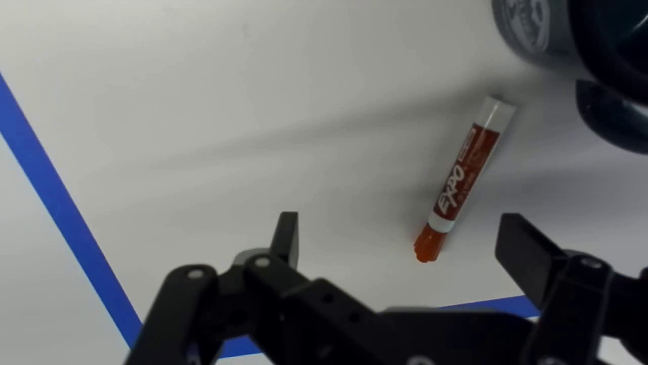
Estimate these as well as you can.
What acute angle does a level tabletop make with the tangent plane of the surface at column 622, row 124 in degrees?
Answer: 72
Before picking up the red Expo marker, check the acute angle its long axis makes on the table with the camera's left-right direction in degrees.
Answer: 71
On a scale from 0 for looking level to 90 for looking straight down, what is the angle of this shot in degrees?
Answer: 65
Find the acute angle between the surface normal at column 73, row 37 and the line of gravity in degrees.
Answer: 0
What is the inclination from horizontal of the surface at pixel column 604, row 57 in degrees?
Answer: 4
